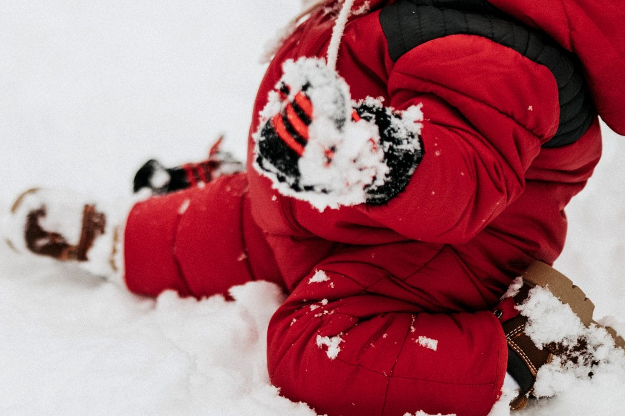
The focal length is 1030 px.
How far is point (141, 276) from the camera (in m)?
0.943
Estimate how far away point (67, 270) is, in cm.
99.4
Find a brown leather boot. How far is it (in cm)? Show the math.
Pixel: (554, 331)
Opposite edges: (518, 290), (592, 374)
Size in pixels = √((592 - 518)² + (374 - 290)²) = 112 px
True size ≈ 8.4 cm
Distance = focal length · true size / size in pixels = 1030 · 8.4 / 112 = 77.2 cm
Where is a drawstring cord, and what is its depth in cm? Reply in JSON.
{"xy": [345, 16], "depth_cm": 75.7}
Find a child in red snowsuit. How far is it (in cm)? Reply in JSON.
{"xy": [420, 81], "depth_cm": 69.5}
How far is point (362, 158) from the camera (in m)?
0.632
